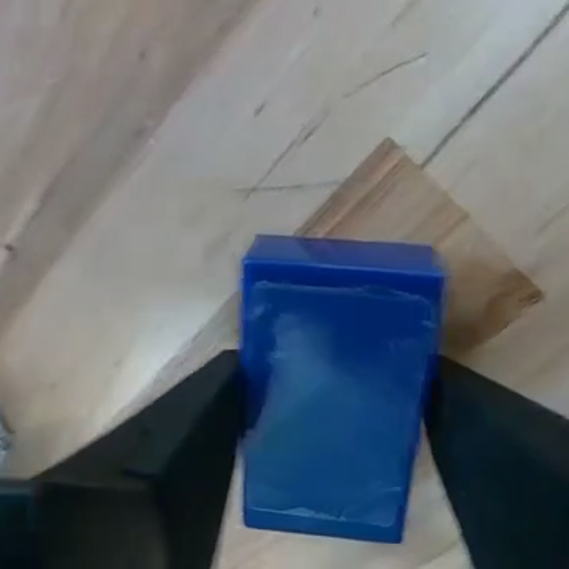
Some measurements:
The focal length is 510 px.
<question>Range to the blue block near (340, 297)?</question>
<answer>around 8.3 cm</answer>
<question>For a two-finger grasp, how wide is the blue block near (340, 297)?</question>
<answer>around 3.0 cm</answer>
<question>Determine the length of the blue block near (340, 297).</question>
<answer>around 5.6 cm</answer>
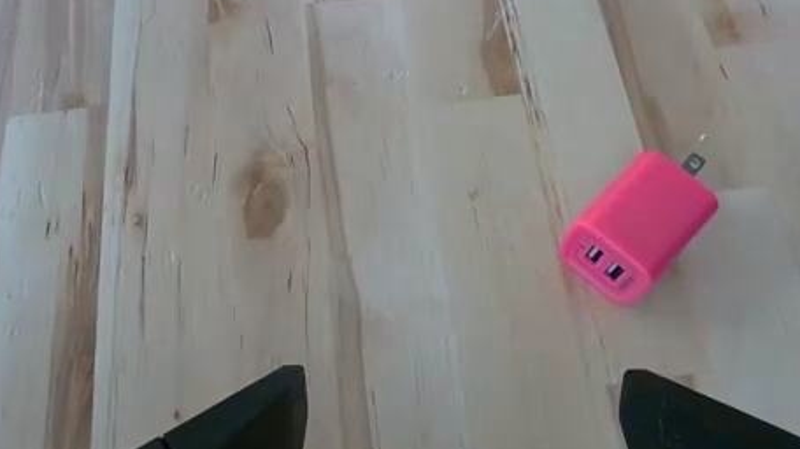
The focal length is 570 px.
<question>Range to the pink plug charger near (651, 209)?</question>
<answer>around 18.6 cm</answer>
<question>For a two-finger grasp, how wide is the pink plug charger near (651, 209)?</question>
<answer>around 3.1 cm</answer>
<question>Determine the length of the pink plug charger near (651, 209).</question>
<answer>around 5.8 cm</answer>
